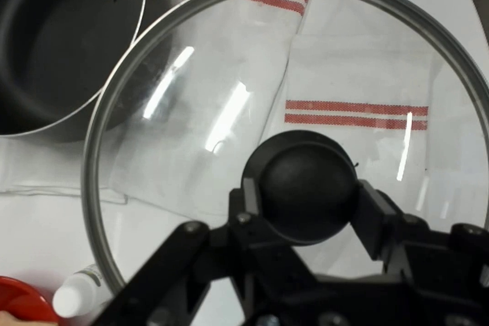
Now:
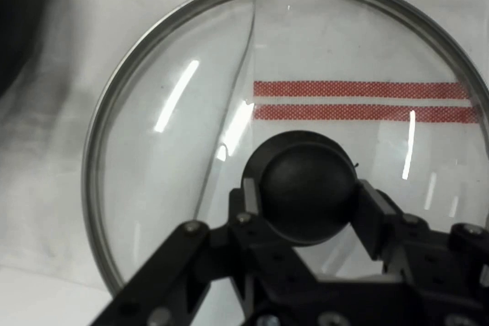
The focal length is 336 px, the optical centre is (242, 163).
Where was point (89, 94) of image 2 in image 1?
[186, 105]
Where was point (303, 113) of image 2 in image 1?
[314, 120]
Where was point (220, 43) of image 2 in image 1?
[267, 76]
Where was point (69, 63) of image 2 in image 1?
[179, 85]
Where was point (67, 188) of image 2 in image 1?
[174, 157]
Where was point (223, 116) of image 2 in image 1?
[266, 120]
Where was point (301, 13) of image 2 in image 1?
[316, 60]
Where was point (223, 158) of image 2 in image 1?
hidden
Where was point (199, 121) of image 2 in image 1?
[252, 122]
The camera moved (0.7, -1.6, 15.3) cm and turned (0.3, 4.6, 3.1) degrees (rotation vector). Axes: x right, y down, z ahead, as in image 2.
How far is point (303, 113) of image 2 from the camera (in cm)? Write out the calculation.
Match in image 1: (314, 120)
Lens distortion: small
Without the rotation = (314, 120) rotated by (-0.3, -4.6, -3.1) degrees = (284, 119)
Disparity in x = 284 - 303 = -19 px
Pixels from centre = 284 - 242 = 42 px
Depth = (focal length * move right - pixels from centre * move ahead) / disparity = (336 * 0.7 - 42 * 15.3) / (-19) = (235.2 - 642.6) / (-19) = -407.4 / (-19) = 21.4 cm
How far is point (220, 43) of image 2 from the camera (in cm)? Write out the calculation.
Match in image 1: (267, 76)
Lens distortion: small
Without the rotation = (267, 76) rotated by (-0.3, -4.6, -3.1) degrees = (235, 78)
Disparity in y = 78 - 43 = 35 px
Pixels from centre = 78 - 163 = -85 px
Depth = (focal length * move down - pixels from centre * move ahead) / disparity = (336 * (-1.6) - (-85) * 15.3) / 35 = (-537.6 - (-1300.5)) / 35 = 762.9 / 35 = 21.8 cm
